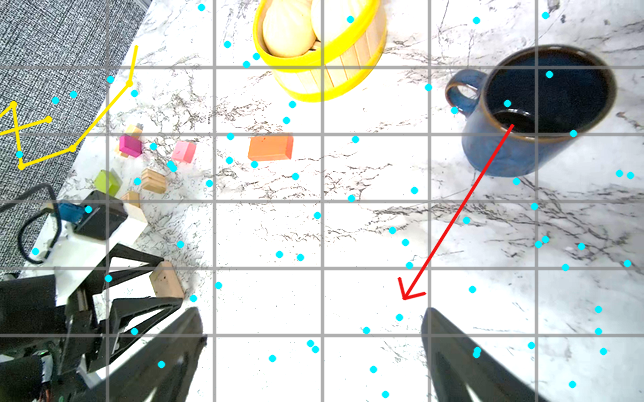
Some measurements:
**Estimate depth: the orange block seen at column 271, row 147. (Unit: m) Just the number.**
0.294

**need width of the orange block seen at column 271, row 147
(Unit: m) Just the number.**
0.033

